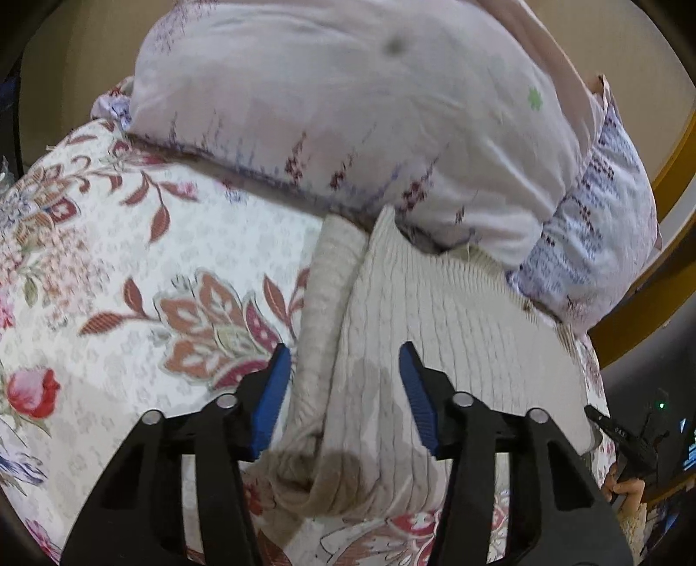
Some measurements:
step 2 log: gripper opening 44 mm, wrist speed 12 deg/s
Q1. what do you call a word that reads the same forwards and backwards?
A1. It's called a palindrome.

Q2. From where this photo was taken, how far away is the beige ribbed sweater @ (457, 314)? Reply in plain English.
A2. About 8.6 inches.

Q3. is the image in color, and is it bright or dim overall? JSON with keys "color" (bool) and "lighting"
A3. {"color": true, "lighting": "dim"}

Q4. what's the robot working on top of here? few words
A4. a bed with a floral cover

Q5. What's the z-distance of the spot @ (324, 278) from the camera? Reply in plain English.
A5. I'd say 6.9 inches.

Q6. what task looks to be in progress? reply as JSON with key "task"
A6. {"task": "folding or arranging a garment"}

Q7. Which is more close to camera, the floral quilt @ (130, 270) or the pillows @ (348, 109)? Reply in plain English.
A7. The floral quilt is nearer.

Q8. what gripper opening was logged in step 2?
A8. The gripper opening logged in step 2 was 44 mm.

